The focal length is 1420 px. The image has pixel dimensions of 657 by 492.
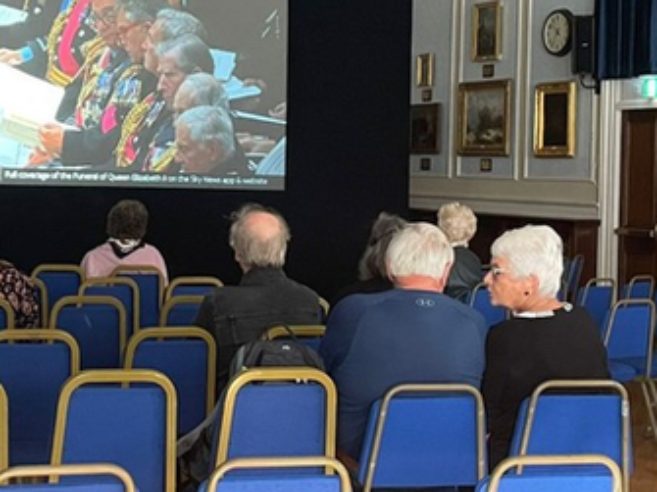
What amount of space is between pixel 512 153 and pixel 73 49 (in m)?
4.23

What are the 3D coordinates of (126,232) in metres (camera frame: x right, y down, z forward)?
(-1.02, -0.07, 7.08)

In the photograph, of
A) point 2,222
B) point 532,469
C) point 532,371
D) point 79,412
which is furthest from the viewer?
point 2,222

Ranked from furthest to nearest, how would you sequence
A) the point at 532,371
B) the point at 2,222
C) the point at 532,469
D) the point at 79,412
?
the point at 2,222
the point at 532,371
the point at 79,412
the point at 532,469

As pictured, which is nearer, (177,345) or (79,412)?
(79,412)

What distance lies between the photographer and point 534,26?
13127 mm

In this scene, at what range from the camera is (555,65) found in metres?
12.9

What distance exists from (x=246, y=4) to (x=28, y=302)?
7307 millimetres

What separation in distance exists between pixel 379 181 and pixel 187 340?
890 centimetres

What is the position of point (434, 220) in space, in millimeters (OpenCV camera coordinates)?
(1057, -255, 14358)

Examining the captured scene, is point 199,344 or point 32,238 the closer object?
point 199,344

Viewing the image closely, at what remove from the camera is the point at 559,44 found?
12663mm

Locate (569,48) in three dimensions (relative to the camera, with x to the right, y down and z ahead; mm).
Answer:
(2096, -1727, 12572)

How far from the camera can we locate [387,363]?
169 inches

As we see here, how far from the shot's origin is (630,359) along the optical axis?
723 centimetres

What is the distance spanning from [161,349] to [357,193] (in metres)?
8.85

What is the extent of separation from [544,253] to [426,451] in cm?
85

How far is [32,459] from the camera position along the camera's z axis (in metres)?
4.33

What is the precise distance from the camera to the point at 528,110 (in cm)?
1321

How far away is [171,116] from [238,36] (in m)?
0.98

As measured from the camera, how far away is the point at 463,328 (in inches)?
172

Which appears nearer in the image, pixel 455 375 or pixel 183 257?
pixel 455 375

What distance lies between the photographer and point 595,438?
4056mm
